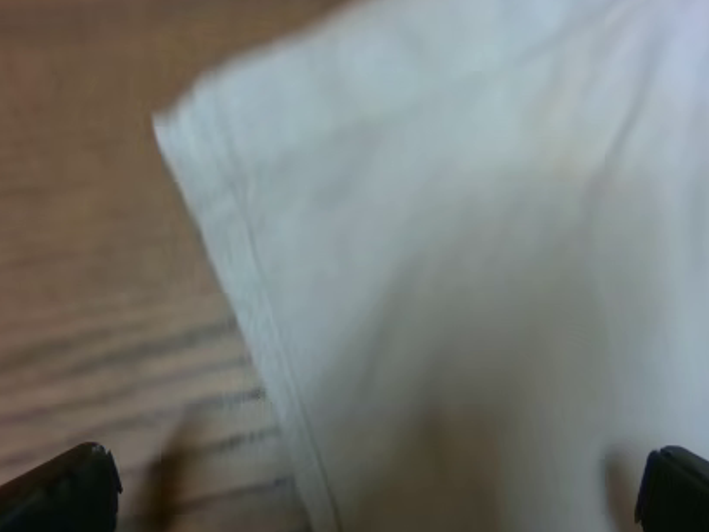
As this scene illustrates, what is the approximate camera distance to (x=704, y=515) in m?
0.076

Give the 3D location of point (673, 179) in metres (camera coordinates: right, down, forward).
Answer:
(0.079, -0.021, 0.135)

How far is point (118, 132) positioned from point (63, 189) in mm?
20

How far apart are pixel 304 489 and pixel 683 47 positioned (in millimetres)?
142

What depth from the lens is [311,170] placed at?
142mm

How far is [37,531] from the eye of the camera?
7.5cm

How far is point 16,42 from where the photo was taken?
152 millimetres

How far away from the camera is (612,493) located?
123 millimetres

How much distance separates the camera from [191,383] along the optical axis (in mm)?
131

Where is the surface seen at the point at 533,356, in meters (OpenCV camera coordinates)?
(0.042, 0.021, 0.131)

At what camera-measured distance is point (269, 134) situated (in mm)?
144

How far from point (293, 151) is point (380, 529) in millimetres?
92

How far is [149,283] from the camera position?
0.137m

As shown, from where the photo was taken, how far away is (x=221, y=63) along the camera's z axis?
0.150 m

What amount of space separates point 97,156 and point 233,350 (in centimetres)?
6.1

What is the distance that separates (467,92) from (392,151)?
0.025 m

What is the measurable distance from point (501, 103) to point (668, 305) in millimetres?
64

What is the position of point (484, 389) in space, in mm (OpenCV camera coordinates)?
(30, 29, 129)
